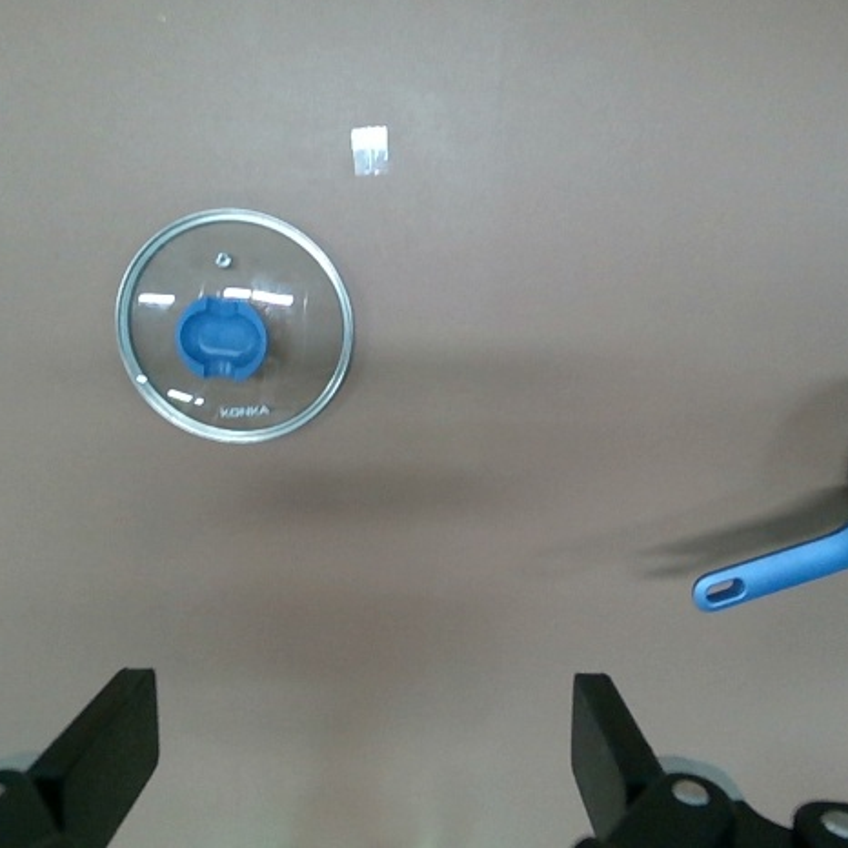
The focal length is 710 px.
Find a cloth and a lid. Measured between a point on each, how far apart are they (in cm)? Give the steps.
Cloth: at (366, 151), depth ≈ 49.7 cm
Lid: at (235, 326), depth ≈ 47.3 cm
Offset across the image ≈ 15.3 cm
Depth offset = 49.7 - 47.3 = 2.4 cm
Straight-line distance = √(offset across the image² + depth offset²) = √(15.3² + 2.4²) = 15.5 cm
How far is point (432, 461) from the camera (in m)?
0.56
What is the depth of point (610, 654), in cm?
61.4
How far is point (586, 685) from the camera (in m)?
0.14
